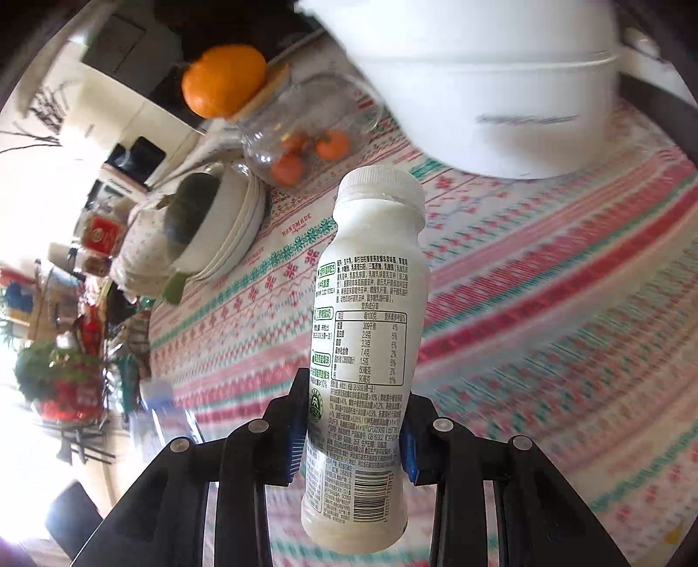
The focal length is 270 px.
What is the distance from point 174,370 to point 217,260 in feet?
0.66

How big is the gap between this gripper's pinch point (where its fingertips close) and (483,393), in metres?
0.09

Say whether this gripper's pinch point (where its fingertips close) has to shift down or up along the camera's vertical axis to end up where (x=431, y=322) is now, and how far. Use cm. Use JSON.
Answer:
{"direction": "up", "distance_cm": 2.5}

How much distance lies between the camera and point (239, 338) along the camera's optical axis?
0.909ft

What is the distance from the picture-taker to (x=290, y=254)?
268mm

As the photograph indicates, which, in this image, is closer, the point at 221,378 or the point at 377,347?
the point at 377,347

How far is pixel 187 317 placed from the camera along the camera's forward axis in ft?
1.16

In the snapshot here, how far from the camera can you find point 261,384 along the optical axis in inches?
9.60

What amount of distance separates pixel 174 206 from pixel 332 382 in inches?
12.06

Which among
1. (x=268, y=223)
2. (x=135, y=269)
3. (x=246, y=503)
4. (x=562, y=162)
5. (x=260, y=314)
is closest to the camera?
(x=246, y=503)

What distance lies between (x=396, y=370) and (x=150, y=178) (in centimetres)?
52.6

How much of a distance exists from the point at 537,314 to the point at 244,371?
0.27 metres

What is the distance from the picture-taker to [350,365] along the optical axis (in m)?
0.09

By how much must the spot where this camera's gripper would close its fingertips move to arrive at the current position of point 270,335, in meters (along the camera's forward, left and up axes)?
(0.125, 0.080, 0.008)

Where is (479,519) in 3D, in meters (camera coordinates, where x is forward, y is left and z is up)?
(0.042, -0.029, -0.049)

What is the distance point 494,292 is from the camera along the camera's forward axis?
16.2cm

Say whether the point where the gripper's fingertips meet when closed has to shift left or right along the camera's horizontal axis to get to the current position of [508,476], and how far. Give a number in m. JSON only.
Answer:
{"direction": "right", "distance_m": 0.045}

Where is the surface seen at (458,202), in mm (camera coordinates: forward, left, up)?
(190, -85, 82)

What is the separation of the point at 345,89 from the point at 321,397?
255 millimetres

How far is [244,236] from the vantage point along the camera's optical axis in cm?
28.2

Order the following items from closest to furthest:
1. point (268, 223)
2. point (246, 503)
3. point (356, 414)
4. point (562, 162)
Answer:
point (246, 503)
point (356, 414)
point (562, 162)
point (268, 223)

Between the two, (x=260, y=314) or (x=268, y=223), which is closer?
(x=260, y=314)

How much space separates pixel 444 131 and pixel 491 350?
0.15 m

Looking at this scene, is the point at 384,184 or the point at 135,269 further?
the point at 135,269

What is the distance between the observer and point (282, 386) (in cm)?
23.0

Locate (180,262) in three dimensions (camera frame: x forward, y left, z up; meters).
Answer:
(0.269, 0.202, 0.051)

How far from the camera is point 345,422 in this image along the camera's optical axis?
83 mm
